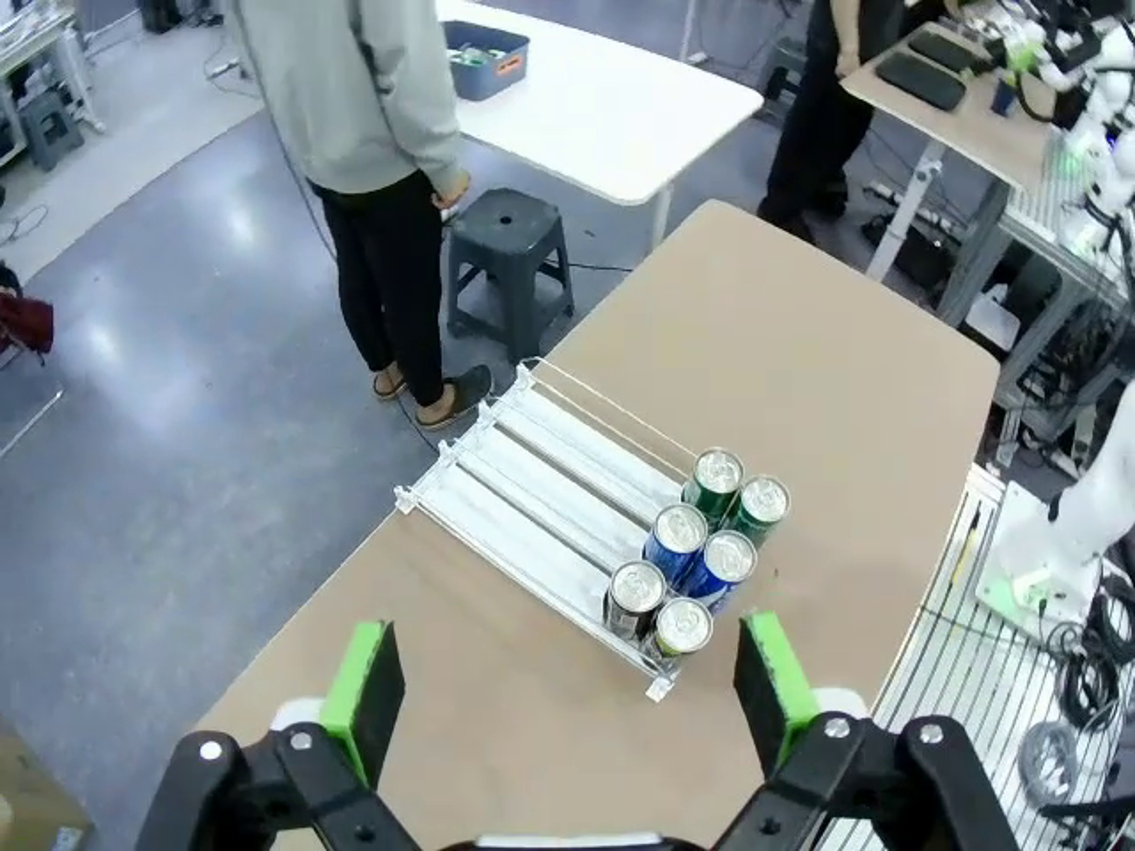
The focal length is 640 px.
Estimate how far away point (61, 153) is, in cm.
274.0
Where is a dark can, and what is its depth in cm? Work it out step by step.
Pixel: (635, 589)
Opposite edges: (608, 587), (654, 610)
Span in the image = √((654 − 608)² + (610 − 587)²) = 51 px
Physical span ≈ 4.8 cm
Depth = focal length × physical span ÷ span in the image = 640 × 4.8 ÷ 51 = 60.2 cm
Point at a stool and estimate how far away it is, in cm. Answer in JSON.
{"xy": [506, 234], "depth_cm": 168.0}
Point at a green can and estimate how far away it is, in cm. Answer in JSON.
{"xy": [763, 504], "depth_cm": 60.4}
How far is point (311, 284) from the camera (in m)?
2.144
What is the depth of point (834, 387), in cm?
86.2
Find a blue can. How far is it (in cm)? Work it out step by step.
Pixel: (727, 562)
Opposite edges: (699, 556), (741, 582)
Span in the image = √((741 − 699)² + (582 − 556)²) = 49 px
Physical span ≈ 4.7 cm
Depth = focal length × physical span ÷ span in the image = 640 × 4.7 ÷ 49 = 61.4 cm
